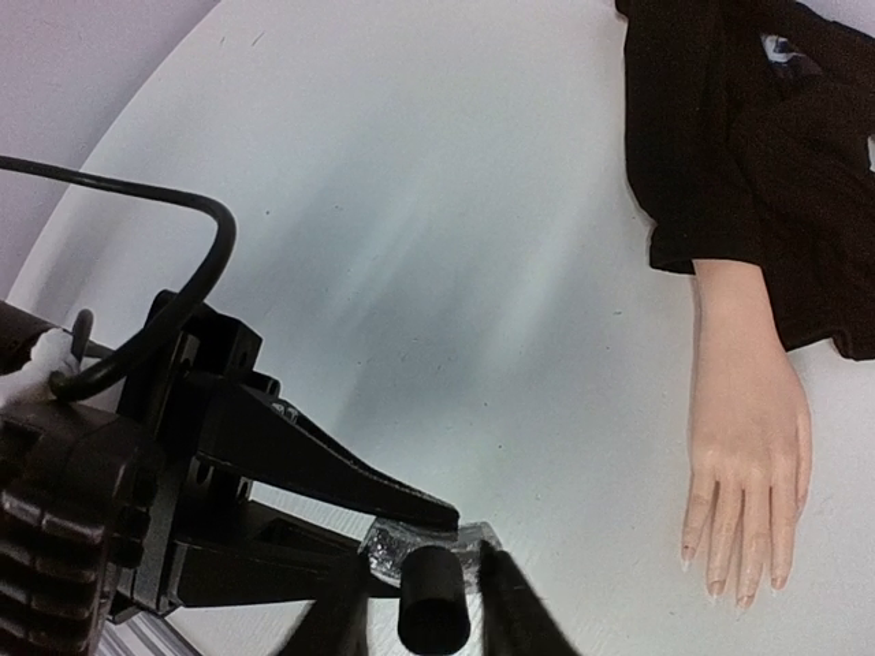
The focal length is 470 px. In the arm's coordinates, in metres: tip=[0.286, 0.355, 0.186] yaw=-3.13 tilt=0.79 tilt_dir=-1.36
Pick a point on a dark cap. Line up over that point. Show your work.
Dark cap: at (436, 596)
Where the gripper would land: (494, 506)
Error right in the picture ≈ 0.004 m
Error up in the picture ≈ -0.002 m
Picture right, in the arm's axes = (cos(yaw), sin(yaw)) = (cos(-3.13), sin(-3.13)) = (-1.000, -0.012)
Picture up, in the arm's axes = (-sin(yaw), cos(yaw)) = (0.012, -1.000)
Move = error right × picture right + error up × picture up = 0.004 × (-1.000, -0.012) + (-0.002) × (0.012, -1.000) = (-0.004, 0.002) m
Target = tip + move = (0.286, 0.355) + (-0.004, 0.002) = (0.282, 0.357) m
Length of the move = √((-0.004)² + 0.002²) = 0.004 m
Lined up before moving (within 0.02 m)? 0.004 < 0.02, so yes
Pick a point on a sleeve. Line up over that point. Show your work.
Sleeve: at (767, 163)
Where the gripper would land: (494, 506)
Error right in the picture ≈ 0.203 m
Error up in the picture ≈ 0.198 m
Picture right, in the arm's axes = (cos(yaw), sin(yaw)) = (cos(-3.13), sin(-3.13)) = (-1.000, -0.012)
Picture up, in the arm's axes = (-sin(yaw), cos(yaw)) = (0.012, -1.000)
Move = error right × picture right + error up × picture up = 0.203 × (-1.000, -0.012) + 0.198 × (0.012, -1.000) = (-0.201, -0.200) m
Target = tip + move = (0.286, 0.355) + (-0.201, -0.200) = (0.085, 0.155) m
Length of the move = √((-0.201)² + (-0.200)²) = 0.284 m
Lined up before moving (within 0.02 m)? 0.284 ≥ 0.02, so no
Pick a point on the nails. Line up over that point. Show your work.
Nails: at (714, 585)
Where the gripper would land: (494, 506)
Error right in the picture ≈ 0.136 m
Error up in the picture ≈ -0.063 m
Picture right, in the arm's axes = (cos(yaw), sin(yaw)) = (cos(-3.13), sin(-3.13)) = (-1.000, -0.012)
Picture up, in the arm's axes = (-sin(yaw), cos(yaw)) = (0.012, -1.000)
Move = error right × picture right + error up × picture up = 0.136 × (-1.000, -0.012) + (-0.063) × (0.012, -1.000) = (-0.137, 0.061) m
Target = tip + move = (0.286, 0.355) + (-0.137, 0.061) = (0.149, 0.416) m
Length of the move = √((-0.137)² + 0.061²) = 0.150 m
Lined up before moving (within 0.02 m)? 0.150 ≥ 0.02, so no
